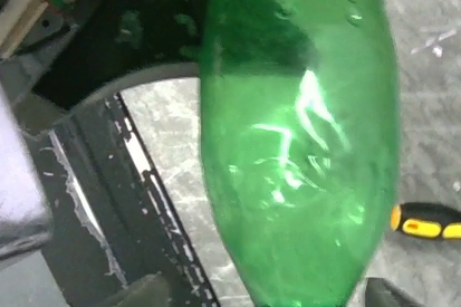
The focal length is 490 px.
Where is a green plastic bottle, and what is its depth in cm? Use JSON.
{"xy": [300, 111], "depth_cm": 12.0}
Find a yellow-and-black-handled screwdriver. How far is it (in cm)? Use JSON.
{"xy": [424, 221], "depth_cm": 37.8}
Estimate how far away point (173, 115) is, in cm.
40.7
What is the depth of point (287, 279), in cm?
12.8
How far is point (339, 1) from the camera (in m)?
0.125
